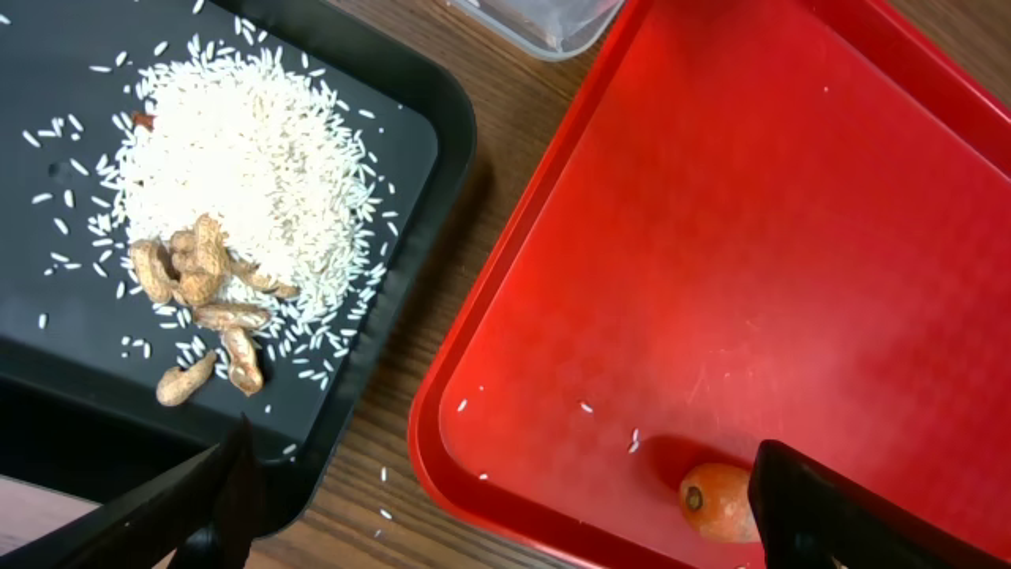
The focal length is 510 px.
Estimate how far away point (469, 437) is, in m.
0.239
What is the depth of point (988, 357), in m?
0.296
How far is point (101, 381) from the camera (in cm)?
20.6
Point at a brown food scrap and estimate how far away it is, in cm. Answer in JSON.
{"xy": [180, 381], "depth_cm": 20.8}
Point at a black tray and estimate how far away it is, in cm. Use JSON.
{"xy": [92, 440], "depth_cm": 20.0}
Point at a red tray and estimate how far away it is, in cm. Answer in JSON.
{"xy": [743, 290], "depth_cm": 25.7}
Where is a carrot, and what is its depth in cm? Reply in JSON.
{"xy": [714, 484], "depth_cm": 23.9}
